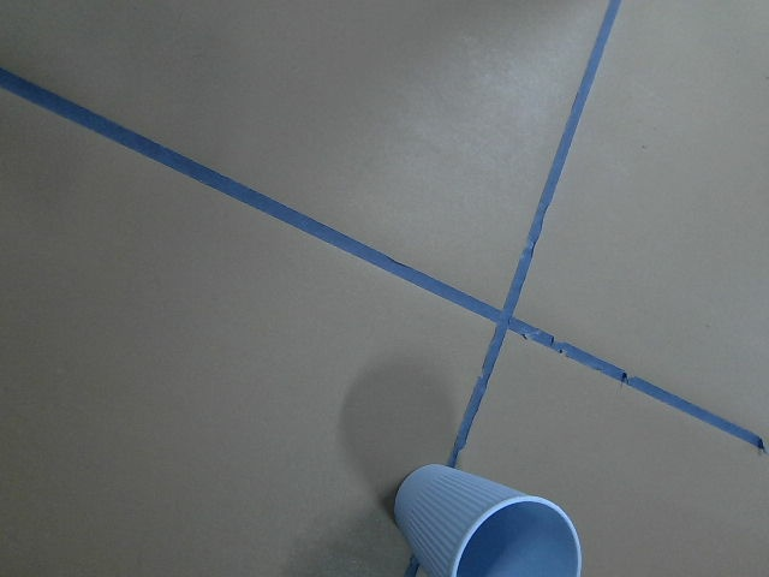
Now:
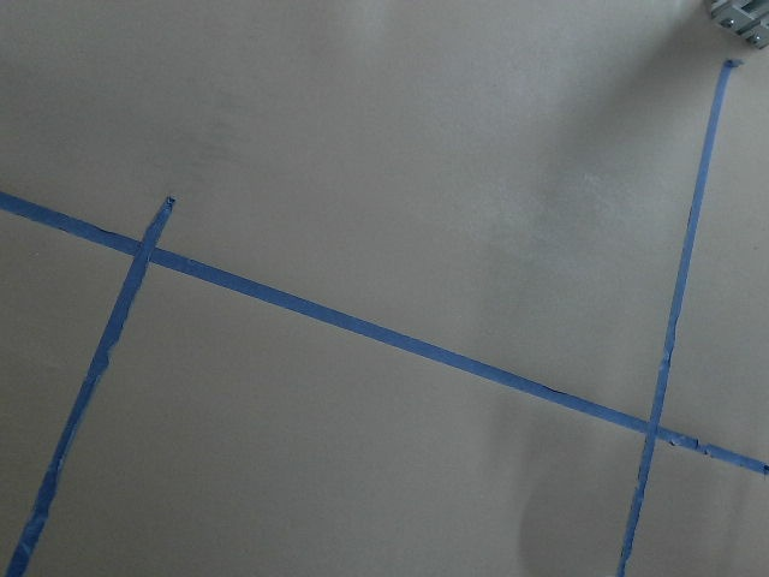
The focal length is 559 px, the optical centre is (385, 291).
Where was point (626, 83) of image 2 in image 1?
out of view
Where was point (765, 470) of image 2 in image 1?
[624, 378]
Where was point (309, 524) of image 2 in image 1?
[90, 372]
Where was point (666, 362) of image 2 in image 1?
[528, 251]
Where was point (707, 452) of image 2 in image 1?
[562, 351]
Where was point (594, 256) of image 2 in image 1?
[462, 126]
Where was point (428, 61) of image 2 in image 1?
out of view
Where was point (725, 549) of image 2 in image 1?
[568, 451]
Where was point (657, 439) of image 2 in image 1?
[509, 330]
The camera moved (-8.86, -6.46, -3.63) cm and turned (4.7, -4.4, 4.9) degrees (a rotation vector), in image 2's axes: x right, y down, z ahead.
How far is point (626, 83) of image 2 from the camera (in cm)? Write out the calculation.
In image 1: out of view, so can't triangulate
Depth: about 47.6 cm
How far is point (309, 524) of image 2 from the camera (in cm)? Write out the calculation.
In image 1: (90, 372)
Lens distortion: small
With the camera's turn undone = (90, 372) rotated by (-4.7, 4.4, -4.9) degrees = (148, 438)
Disparity in x = 148 - 309 = -161 px
Pixels from centre = 148 - 385 = -237 px
Depth = (focal length * move right - pixels from centre * move ahead) / disparity = (559 * (-8.86) - (-237) * (-3.63)) / (-161) = (-4952.74 - 860.31) / (-161) = -5813.05 / (-161) = 36.1 cm
